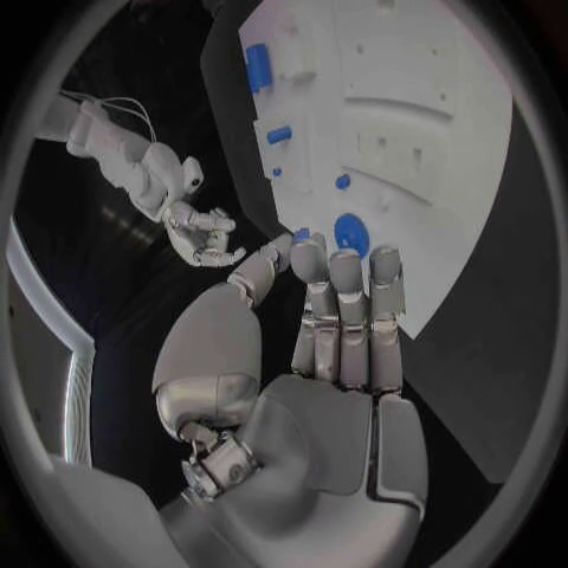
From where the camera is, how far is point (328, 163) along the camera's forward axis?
191mm

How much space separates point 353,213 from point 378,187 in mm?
53

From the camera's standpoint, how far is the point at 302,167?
0.748 ft

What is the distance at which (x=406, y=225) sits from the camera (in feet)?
0.47

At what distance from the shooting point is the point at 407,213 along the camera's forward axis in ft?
0.44

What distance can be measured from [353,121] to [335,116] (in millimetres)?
28

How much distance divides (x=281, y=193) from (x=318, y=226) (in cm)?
11.0

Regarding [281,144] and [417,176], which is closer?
[417,176]

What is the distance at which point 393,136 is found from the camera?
102 mm

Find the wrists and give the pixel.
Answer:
[184,215]

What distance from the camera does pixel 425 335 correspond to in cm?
17.6

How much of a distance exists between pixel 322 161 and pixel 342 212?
0.06 metres

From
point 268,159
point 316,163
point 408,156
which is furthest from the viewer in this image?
point 268,159

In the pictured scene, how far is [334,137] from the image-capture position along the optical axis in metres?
0.16

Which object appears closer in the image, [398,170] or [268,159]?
[398,170]

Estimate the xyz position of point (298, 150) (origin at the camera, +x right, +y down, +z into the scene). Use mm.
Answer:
(16, -162, 214)

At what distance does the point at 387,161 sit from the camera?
0.12 m

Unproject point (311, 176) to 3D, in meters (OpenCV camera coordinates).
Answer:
(0.037, -0.135, 0.231)
